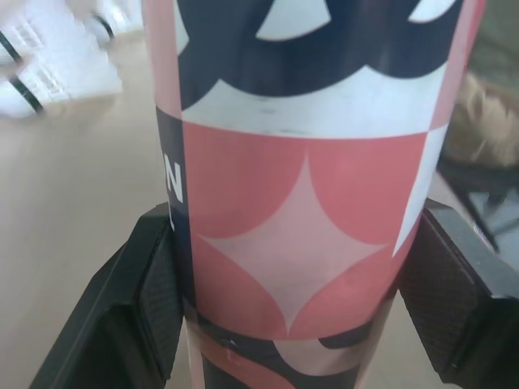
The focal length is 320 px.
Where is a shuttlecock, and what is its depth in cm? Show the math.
Pixel: (57, 77)
Edges: (48, 52), (61, 102)
Apparent span = √((61 − 48)² + (102 − 52)²) = 52 px
Physical span ≈ 3.6 cm
Depth = focal length × physical span / apparent span = 320 × 3.6 / 52 = 22.2 cm
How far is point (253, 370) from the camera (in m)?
0.067
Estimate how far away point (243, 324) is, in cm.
6.2
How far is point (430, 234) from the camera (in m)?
0.067
